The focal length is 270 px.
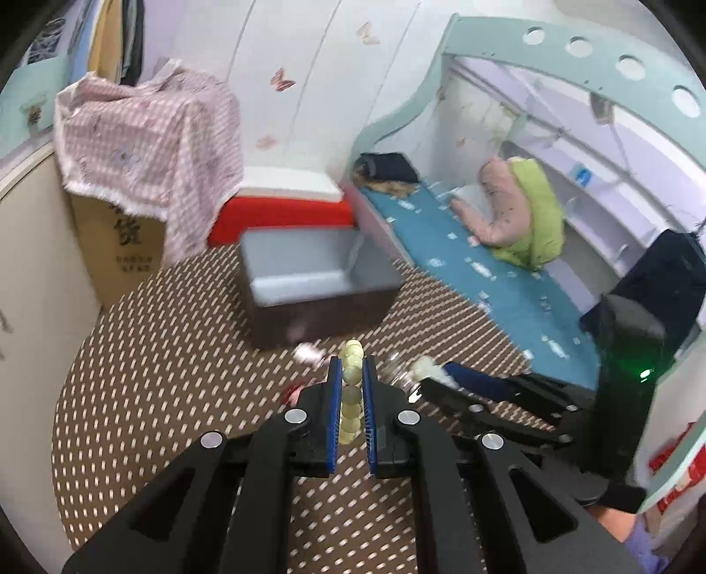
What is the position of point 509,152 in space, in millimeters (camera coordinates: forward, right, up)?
(1641, 1192, 1108)

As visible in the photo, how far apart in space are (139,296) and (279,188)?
1081 millimetres

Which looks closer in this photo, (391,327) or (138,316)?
(138,316)

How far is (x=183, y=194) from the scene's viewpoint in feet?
1.817

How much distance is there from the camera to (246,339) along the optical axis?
240 millimetres

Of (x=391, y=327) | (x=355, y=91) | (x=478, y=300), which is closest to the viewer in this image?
(x=391, y=327)

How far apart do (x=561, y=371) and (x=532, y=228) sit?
30.70 inches

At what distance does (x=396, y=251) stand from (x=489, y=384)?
0.971 metres

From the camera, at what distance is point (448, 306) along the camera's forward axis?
0.377 m

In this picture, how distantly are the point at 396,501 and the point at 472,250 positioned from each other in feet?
4.258

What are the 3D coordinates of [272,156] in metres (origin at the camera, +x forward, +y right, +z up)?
(1.322, -0.451, 0.768)

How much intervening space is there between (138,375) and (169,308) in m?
0.080

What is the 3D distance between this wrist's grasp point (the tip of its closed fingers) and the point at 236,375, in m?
0.133

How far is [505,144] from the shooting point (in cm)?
165.8

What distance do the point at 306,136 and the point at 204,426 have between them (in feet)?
4.922

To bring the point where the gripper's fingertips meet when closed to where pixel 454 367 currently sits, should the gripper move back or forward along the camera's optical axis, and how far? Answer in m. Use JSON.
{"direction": "forward", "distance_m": 0.072}

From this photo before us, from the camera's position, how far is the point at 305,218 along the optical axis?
1.289 meters

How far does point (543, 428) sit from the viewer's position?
26.4 cm

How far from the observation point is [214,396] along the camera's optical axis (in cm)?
19.1

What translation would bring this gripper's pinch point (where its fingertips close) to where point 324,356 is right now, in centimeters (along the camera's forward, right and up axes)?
(12.2, -2.8, -2.2)

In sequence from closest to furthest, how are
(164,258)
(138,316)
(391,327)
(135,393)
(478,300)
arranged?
(135,393) → (138,316) → (391,327) → (164,258) → (478,300)

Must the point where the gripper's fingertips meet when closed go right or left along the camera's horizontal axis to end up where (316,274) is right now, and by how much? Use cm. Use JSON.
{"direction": "left", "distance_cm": 3.2}

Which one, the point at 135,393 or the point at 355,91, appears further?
the point at 355,91

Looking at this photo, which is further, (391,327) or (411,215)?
(411,215)

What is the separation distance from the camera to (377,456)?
0.218ft

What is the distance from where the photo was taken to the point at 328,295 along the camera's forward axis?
0.219m

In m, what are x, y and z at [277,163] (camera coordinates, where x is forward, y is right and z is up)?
(1.361, -0.430, 0.742)
